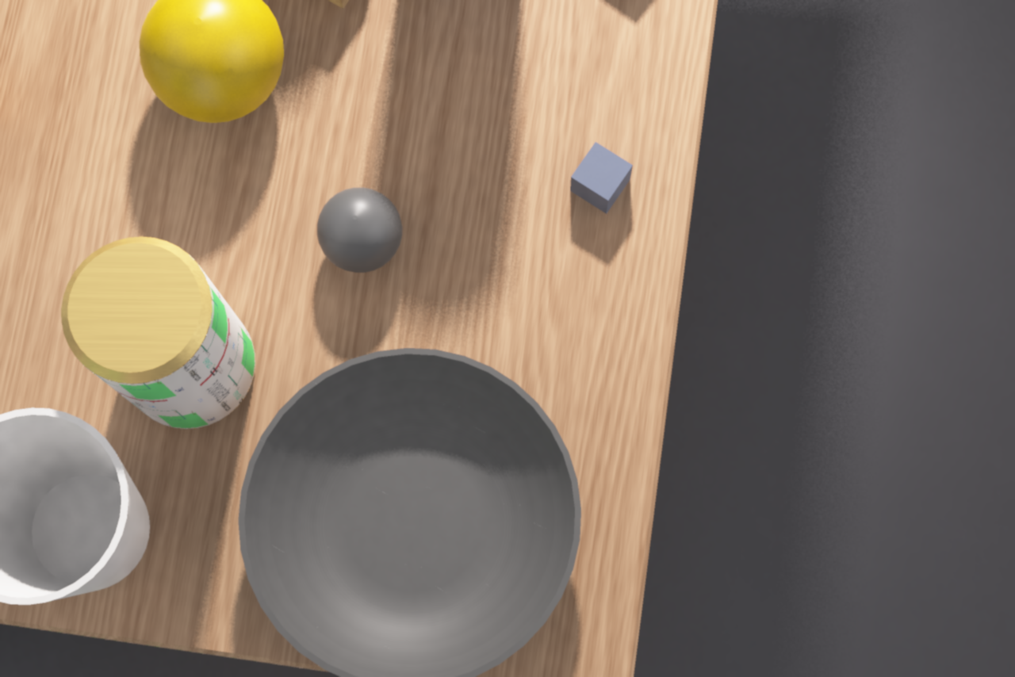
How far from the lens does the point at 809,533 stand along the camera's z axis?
66.88 inches

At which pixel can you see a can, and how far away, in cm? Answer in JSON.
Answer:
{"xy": [158, 332], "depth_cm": 71.2}

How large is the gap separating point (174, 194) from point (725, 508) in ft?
3.193

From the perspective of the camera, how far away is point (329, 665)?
0.764 m

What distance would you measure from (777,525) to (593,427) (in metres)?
0.922

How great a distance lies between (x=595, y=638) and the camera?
79.9cm

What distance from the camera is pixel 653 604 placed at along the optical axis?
5.529ft

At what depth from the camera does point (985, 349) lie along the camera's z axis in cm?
173.9

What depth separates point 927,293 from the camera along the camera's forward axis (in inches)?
69.05

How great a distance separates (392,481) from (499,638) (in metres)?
0.096

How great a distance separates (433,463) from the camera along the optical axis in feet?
2.676

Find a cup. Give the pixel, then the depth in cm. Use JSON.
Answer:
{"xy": [63, 509], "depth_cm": 81.4}

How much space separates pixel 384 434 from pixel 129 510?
0.142 metres

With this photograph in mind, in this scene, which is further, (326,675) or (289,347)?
(326,675)

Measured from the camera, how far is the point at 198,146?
2.820 feet

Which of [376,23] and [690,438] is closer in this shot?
[376,23]

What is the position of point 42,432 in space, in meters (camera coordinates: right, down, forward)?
(-0.212, 0.043, 0.753)

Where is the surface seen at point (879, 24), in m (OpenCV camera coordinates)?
(0.411, -0.348, 1.824)

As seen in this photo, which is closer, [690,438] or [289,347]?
[289,347]
